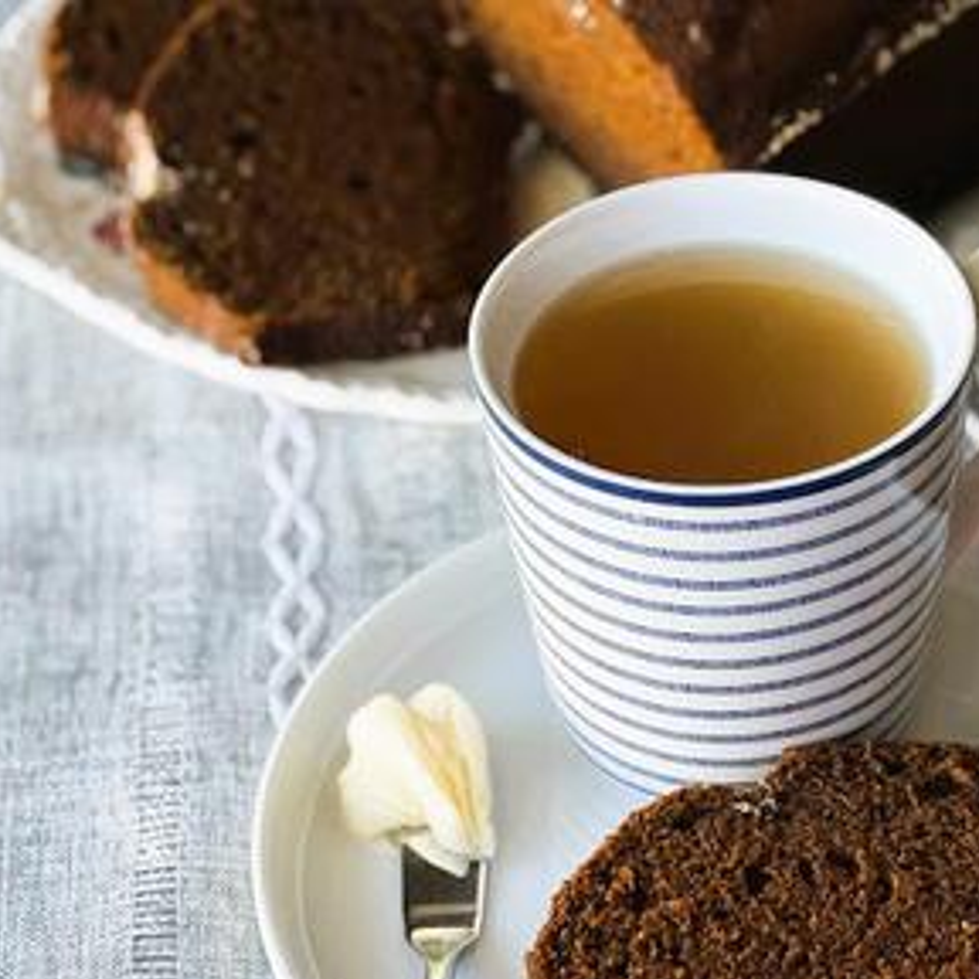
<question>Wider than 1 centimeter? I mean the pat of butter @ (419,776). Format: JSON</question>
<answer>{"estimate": true}</answer>
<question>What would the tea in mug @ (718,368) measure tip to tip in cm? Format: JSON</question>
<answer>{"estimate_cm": 7.2}</answer>
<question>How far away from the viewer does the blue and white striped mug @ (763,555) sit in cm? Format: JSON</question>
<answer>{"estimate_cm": 58.3}</answer>
